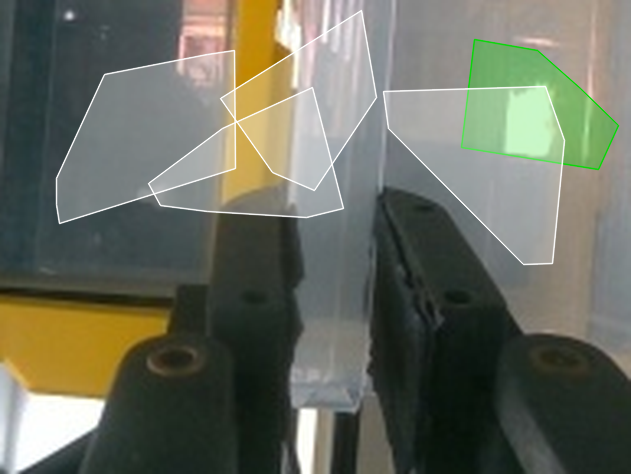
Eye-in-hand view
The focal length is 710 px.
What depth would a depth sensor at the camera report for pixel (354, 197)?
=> 9.4 centimetres
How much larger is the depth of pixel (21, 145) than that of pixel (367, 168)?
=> 11.0 centimetres
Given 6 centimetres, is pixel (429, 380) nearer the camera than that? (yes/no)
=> no
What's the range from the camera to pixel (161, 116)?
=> 20.6 centimetres
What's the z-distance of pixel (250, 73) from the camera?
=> 19.8 centimetres
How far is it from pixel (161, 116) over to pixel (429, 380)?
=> 15.0 centimetres
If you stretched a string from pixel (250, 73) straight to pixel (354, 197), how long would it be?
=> 11.4 centimetres
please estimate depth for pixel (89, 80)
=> 20.6 centimetres
